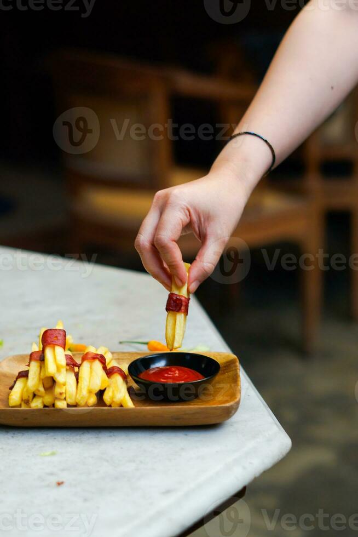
Longest side of the black ceramic bowl — how long? (in cm) Digits only.
Answer: 9.0
Say which is nearer to the lens: the black hair tie bracelet or the chair leg at (312, 285).
Answer: black hair tie bracelet
I need the width of the chair leg at (312, 285). (in cm) Digits only.
Answer: 5.1
Before the grasp: does the pile of french fries at (69, 376) fit within a 5.4 centimetres grip aperture? Answer yes or no.
Answer: No
What does the black hair tie bracelet measure across? (in cm) Digits only.
Answer: 5.3
What's the spatial distance between the black hair tie bracelet at (263, 140) and the pile of french fries at (69, 376)? (in cm) Digits only.
Answer: 38.0
How long do you think the french fry at (176, 318) is? (in cm) Digits only.
Answer: 9.7
Please, the length of the chair leg at (312, 285)? (in cm) Digits only.
Answer: 36.6
